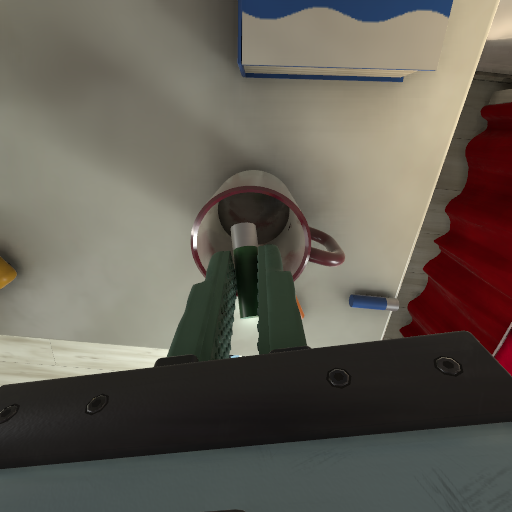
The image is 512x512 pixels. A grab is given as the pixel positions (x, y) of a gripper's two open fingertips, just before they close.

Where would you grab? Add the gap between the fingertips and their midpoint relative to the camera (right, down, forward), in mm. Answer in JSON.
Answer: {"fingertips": [[368, 314], [376, 286]], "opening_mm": 36, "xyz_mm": [127, 49, 312]}

